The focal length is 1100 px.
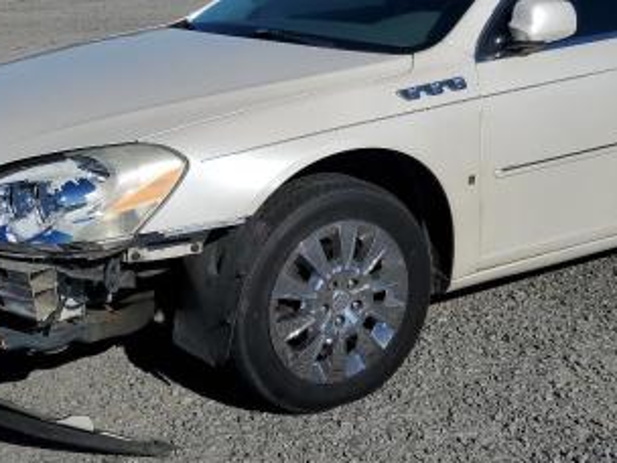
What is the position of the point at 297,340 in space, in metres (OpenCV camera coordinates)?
(-0.03, 0.34, 3.53)

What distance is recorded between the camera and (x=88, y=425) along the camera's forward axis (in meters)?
3.29

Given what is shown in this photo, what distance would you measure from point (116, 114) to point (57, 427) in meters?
0.95

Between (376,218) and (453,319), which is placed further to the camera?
(453,319)

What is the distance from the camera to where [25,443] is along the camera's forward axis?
3.51 metres

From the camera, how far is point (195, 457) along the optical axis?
3385 mm

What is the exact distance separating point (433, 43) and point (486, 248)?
76 centimetres

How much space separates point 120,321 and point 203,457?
479 millimetres

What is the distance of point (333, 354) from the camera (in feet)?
11.8

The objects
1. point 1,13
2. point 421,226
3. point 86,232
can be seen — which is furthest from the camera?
point 1,13

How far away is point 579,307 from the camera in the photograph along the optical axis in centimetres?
445

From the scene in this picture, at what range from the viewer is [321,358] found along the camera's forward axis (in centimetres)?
359

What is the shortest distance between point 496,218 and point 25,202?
165 centimetres

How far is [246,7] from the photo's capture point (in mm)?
4838

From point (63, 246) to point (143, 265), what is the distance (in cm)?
23

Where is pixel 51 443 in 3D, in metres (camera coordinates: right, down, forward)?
(-0.78, 0.64, 3.45)

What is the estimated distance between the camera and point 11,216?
128 inches

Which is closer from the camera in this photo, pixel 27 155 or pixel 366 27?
pixel 27 155

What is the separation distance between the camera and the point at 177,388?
3.83 meters

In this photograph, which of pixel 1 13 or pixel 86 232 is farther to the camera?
pixel 1 13

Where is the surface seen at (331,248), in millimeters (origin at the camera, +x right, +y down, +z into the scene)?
(75, 54, 3533)

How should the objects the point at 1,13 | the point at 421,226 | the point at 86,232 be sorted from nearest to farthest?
1. the point at 86,232
2. the point at 421,226
3. the point at 1,13

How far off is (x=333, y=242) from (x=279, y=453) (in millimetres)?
670
